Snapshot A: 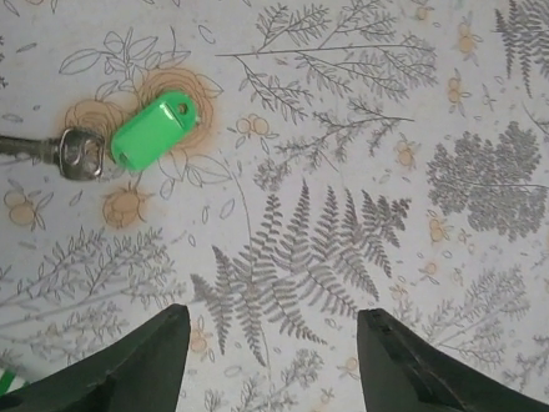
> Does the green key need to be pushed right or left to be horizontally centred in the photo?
right
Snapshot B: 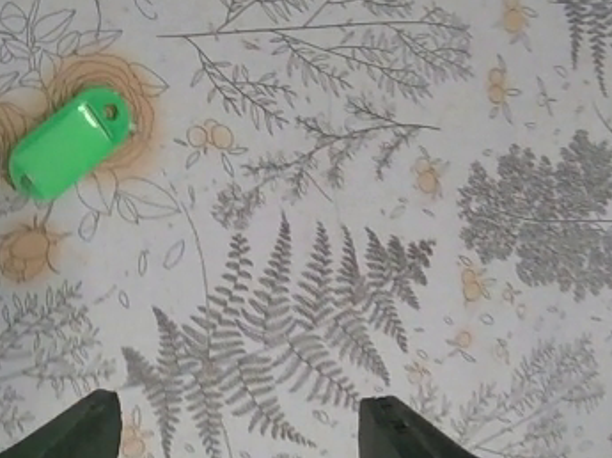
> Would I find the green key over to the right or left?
left
